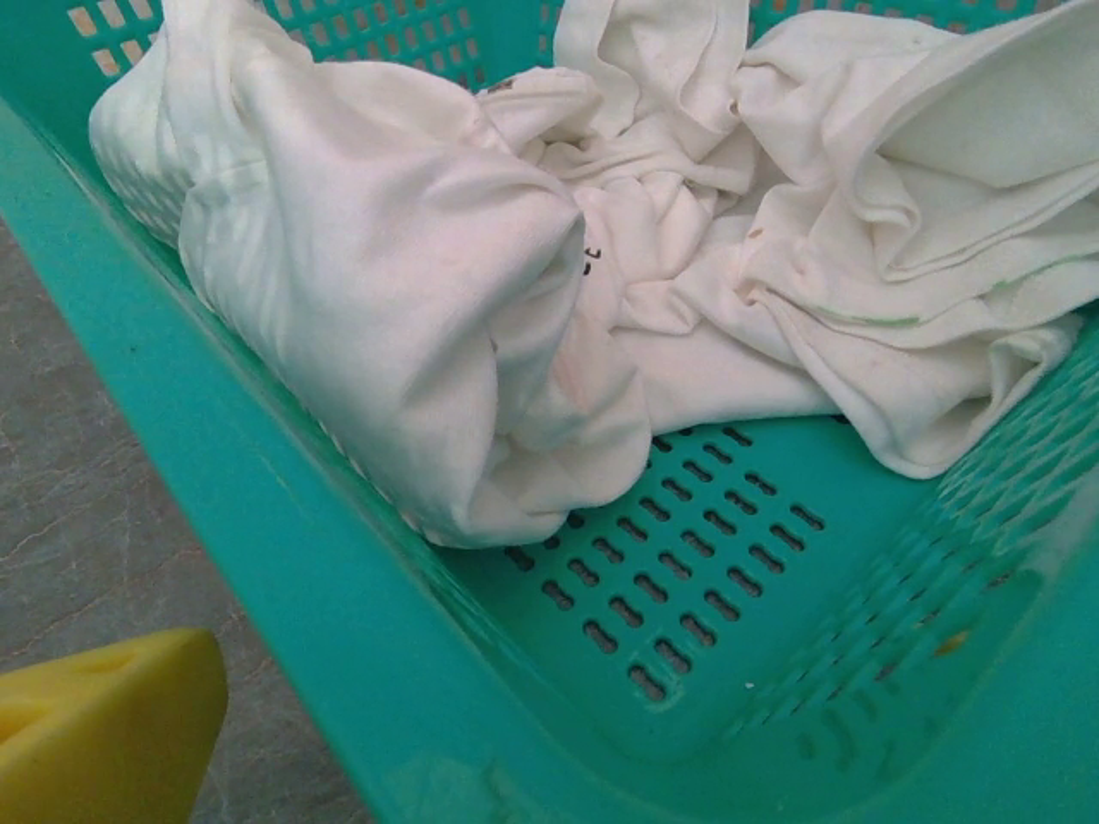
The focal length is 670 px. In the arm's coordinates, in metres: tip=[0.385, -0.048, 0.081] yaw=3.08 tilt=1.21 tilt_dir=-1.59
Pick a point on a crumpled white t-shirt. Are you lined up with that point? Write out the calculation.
Crumpled white t-shirt: at (414, 258)
Where the gripper would land if lowered straight down: (589, 787)
Gap right in the image: about -0.024 m
Gap up in the image: about 0.064 m
Image right, in the arm's axes = (cos(yaw), sin(yaw)) = (cos(3.08), sin(3.08)) = (-0.998, 0.062)
Image up, in the arm's axes = (-sin(yaw), cos(yaw)) = (-0.062, -0.998)
Move = gap right * image right + gap up * image up = -0.024 * (-0.998, 0.062) + 0.064 * (-0.062, -0.998) = (0.020, -0.065) m
New position = tip + move = (0.385, -0.048) + (0.020, -0.065) = (0.405, -0.113) m
Length of the move = sqrt(0.020^2 + (-0.065)^2) = 0.068 m
Lined up (within 0.02 m)? 0.068 >= 0.02, so no
